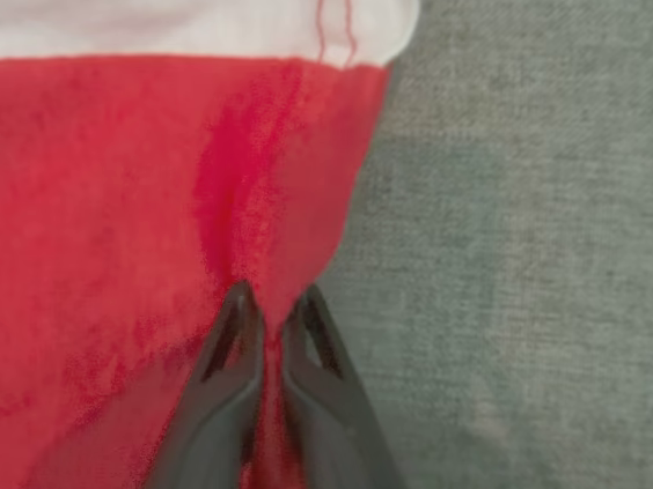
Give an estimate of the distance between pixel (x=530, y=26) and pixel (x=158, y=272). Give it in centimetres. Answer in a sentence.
The segment joining pixel (x=530, y=26) and pixel (x=158, y=272) has a length of 7.5 centimetres.

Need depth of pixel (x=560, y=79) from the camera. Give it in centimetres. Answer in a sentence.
The depth of pixel (x=560, y=79) is 10.1 centimetres.

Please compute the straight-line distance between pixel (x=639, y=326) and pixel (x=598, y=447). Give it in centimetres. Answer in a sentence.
A string stretched from pixel (x=639, y=326) to pixel (x=598, y=447) would measure 2.1 centimetres.

